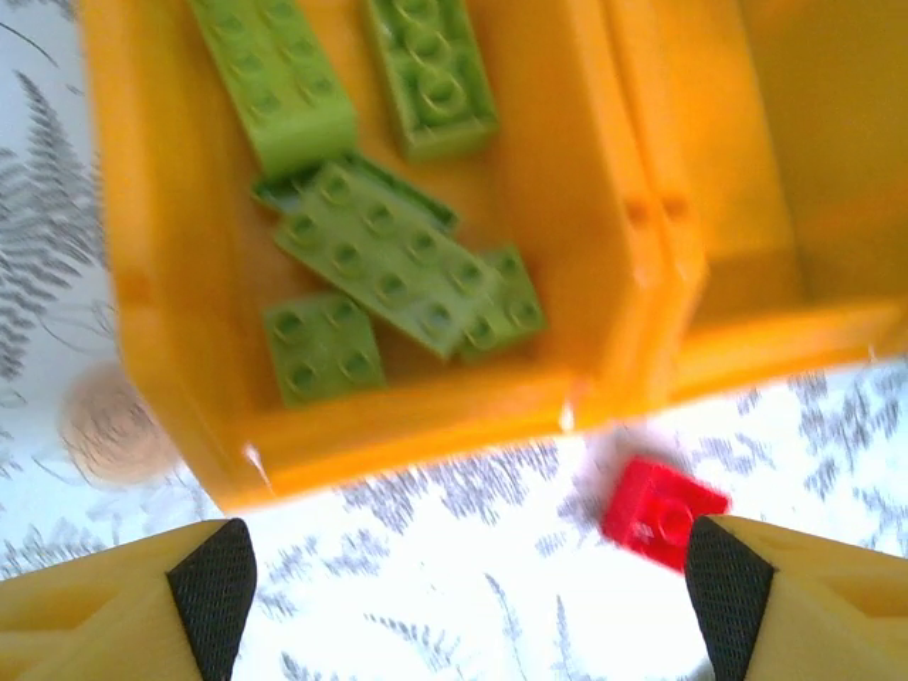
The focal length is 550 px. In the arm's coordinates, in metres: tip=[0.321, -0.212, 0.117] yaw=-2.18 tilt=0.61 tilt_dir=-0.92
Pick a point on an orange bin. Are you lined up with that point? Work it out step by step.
Orange bin: pixel (634, 209)
Spot straight below the gripper: (407, 477)
Offset right in the picture ≈ 0.047 m
Offset up in the picture ≈ 0.069 m
Picture right, in the arm's axes = (cos(yaw), sin(yaw)) = (cos(-2.18), sin(-2.18)) = (-0.572, -0.820)
Picture up, in the arm's axes = (-sin(yaw), cos(yaw)) = (0.820, -0.572)
Move = offset right × picture right + offset up × picture up = 0.047 × (-0.572, -0.820) + 0.069 × (0.820, -0.572) = (0.030, -0.078) m
Target = tip + move = (0.321, -0.212) + (0.030, -0.078) = (0.351, -0.290) m
Distance to move = √(0.030² + (-0.078)²) = 0.084 m
Lined up (within 0.02 m)? 0.084 ≥ 0.02, so no
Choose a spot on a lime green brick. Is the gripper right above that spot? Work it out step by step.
Lime green brick: pixel (322, 346)
Spot straight below the gripper: (407, 477)
Offset right in the picture ≈ -0.028 m
Offset up in the picture ≈ 0.042 m
Picture right, in the arm's axes = (cos(yaw), sin(yaw)) = (cos(-2.18), sin(-2.18)) = (-0.572, -0.820)
Picture up, in the arm's axes = (-sin(yaw), cos(yaw)) = (0.820, -0.572)
Move = offset right × picture right + offset up × picture up = -0.028 × (-0.572, -0.820) + 0.042 × (0.820, -0.572) = (0.050, -0.001) m
Target = tip + move = (0.321, -0.212) + (0.050, -0.001) = (0.371, -0.213) m
Distance to move = √(0.050² + (-0.001)²) = 0.050 m
Lined up (within 0.02 m)? 0.050 ≥ 0.02, so no
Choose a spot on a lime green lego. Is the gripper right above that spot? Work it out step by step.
Lime green lego: pixel (291, 102)
Spot straight below the gripper: (407, 477)
Offset right in the picture ≈ -0.037 m
Offset up in the picture ≈ 0.113 m
Picture right, in the arm's axes = (cos(yaw), sin(yaw)) = (cos(-2.18), sin(-2.18)) = (-0.572, -0.820)
Picture up, in the arm's axes = (-sin(yaw), cos(yaw)) = (0.820, -0.572)
Move = offset right × picture right + offset up × picture up = -0.037 × (-0.572, -0.820) + 0.113 × (0.820, -0.572) = (0.114, -0.034) m
Target = tip + move = (0.321, -0.212) + (0.114, -0.034) = (0.435, -0.246) m
Distance to move = √(0.114² + (-0.034)²) = 0.119 m
Lined up (within 0.02 m)? 0.119 ≥ 0.02, so no
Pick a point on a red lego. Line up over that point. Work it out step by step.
Red lego: pixel (657, 502)
Spot straight below the gripper: (407, 477)
Offset right in the picture ≈ 0.082 m
Offset up in the picture ≈ -0.010 m
Picture right, in the arm's axes = (cos(yaw), sin(yaw)) = (cos(-2.18), sin(-2.18)) = (-0.572, -0.820)
Picture up, in the arm's axes = (-sin(yaw), cos(yaw)) = (0.820, -0.572)
Move = offset right × picture right + offset up × picture up = 0.082 × (-0.572, -0.820) + (-0.010) × (0.820, -0.572) = (-0.055, -0.062) m
Target = tip + move = (0.321, -0.212) + (-0.055, -0.062) = (0.266, -0.274) m
Distance to move = √((-0.055)² + (-0.062)²) = 0.083 m
Lined up before moving (within 0.02 m)? 0.083 ≥ 0.02, so no
